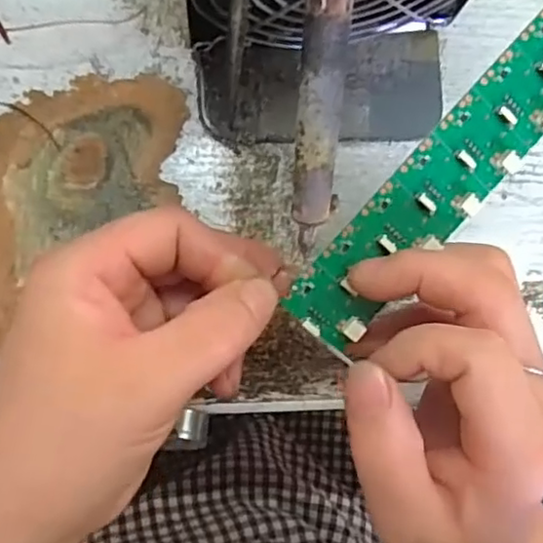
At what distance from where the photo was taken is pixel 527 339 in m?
0.197

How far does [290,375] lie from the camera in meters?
0.268

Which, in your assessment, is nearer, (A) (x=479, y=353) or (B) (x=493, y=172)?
(A) (x=479, y=353)

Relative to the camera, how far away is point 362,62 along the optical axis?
0.284 metres

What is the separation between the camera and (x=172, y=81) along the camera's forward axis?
0.278 meters

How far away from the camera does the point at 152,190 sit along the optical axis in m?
0.274

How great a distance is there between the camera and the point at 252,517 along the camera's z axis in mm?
377

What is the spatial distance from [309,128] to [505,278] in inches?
3.37

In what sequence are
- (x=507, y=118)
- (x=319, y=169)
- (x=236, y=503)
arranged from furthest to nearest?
(x=236, y=503) > (x=507, y=118) > (x=319, y=169)

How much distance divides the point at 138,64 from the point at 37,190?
70mm

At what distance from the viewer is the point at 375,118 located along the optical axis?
0.282 metres

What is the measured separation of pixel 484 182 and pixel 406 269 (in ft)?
0.146

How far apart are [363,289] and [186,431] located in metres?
0.098

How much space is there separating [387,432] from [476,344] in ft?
0.126

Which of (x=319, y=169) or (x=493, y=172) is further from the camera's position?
(x=493, y=172)

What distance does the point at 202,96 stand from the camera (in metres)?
0.278

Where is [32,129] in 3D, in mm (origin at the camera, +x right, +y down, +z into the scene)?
(-101, -60, 271)

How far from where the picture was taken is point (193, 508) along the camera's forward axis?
0.387 m

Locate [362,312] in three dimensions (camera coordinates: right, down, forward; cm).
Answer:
(3.3, 1.5, 21.9)

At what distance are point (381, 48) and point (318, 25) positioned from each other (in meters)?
0.143

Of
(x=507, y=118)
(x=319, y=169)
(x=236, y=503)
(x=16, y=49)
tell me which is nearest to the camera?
(x=319, y=169)

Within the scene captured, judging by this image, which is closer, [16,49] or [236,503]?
[16,49]

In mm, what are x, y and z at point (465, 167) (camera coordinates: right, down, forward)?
(67, -36, 210)
